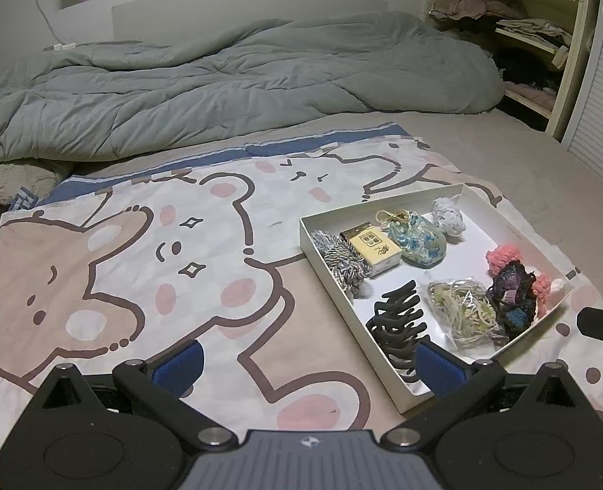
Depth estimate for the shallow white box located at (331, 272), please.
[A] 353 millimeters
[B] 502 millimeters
[A] 353 millimeters
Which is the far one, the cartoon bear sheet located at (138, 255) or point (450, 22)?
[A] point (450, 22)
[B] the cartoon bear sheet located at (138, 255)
[A] point (450, 22)
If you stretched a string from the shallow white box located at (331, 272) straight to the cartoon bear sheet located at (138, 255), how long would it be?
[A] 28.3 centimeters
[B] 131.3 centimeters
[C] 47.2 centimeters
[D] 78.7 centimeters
[A] 28.3 centimeters
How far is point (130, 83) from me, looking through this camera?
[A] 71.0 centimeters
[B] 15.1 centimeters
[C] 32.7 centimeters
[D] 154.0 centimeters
[A] 71.0 centimeters
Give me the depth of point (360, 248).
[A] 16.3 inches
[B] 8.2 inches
[A] 16.3 inches
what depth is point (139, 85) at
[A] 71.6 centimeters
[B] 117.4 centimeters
[A] 71.6 centimeters
